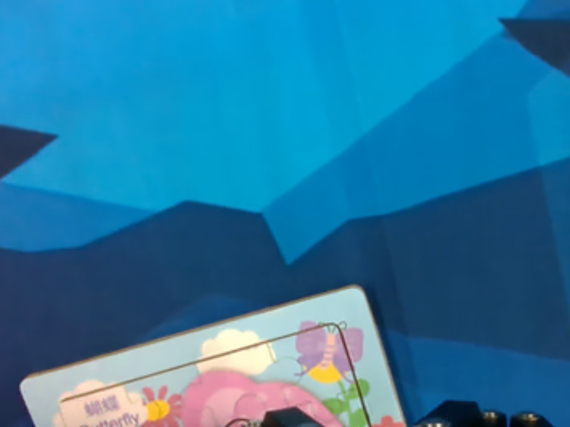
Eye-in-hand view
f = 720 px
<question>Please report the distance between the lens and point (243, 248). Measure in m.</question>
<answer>About 0.299 meters.</answer>
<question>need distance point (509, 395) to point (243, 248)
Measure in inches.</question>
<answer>roughly 5.1 inches</answer>
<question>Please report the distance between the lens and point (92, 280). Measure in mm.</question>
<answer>Approximately 307 millimeters.</answer>
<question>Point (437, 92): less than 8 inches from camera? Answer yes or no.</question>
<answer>No.</answer>
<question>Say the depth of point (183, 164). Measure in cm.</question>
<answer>Somewhere near 29.6 centimeters.</answer>
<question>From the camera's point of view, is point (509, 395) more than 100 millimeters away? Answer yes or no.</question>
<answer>Yes.</answer>
